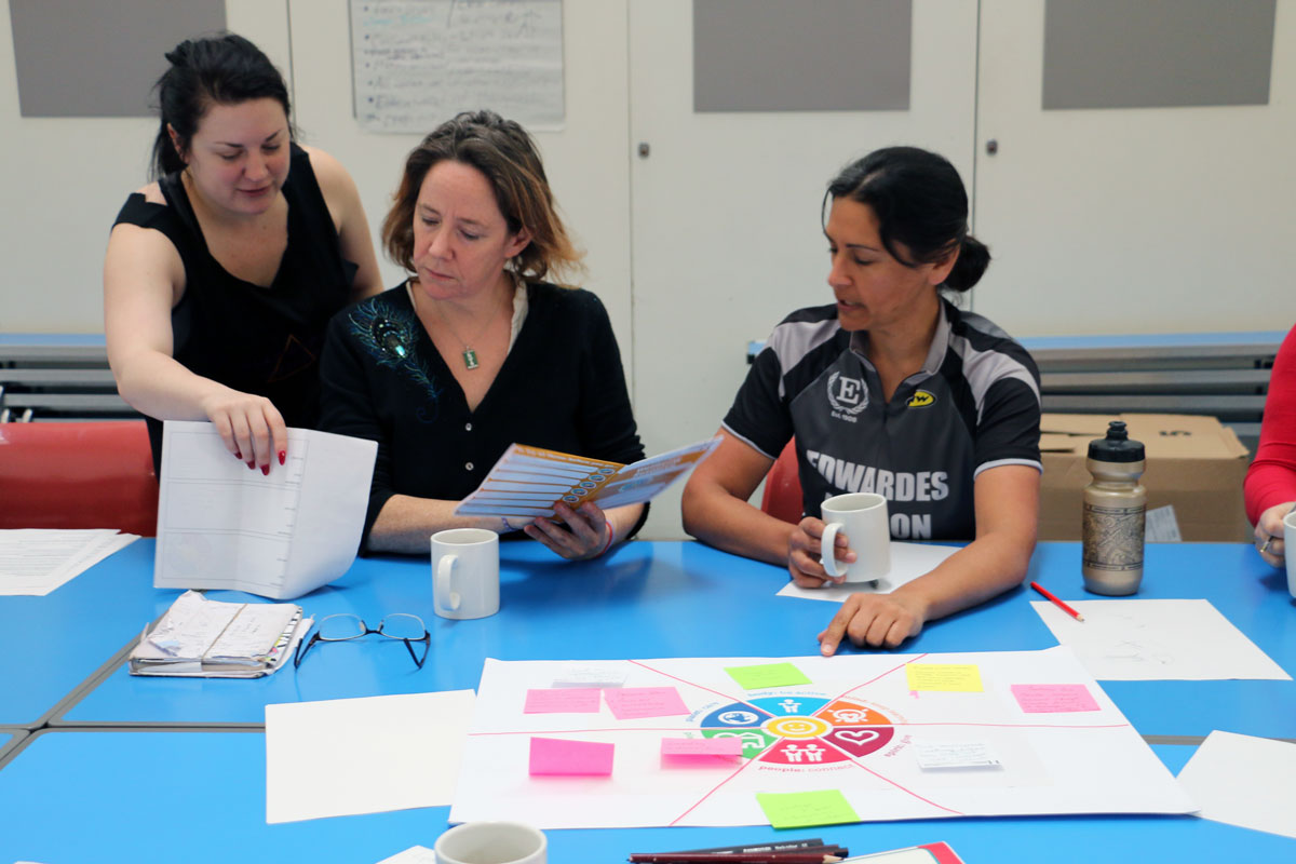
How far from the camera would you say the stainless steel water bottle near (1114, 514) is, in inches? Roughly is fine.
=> About 75 in.
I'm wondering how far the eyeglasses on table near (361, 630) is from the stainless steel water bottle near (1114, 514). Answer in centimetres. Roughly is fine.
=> About 87 cm.
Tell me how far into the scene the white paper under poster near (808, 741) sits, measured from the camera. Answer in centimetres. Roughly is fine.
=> About 156 cm.
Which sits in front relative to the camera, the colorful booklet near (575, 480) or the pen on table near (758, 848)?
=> The pen on table.
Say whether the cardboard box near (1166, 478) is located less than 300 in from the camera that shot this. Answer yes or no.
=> Yes.
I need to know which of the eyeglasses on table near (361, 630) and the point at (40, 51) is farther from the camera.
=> The point at (40, 51).
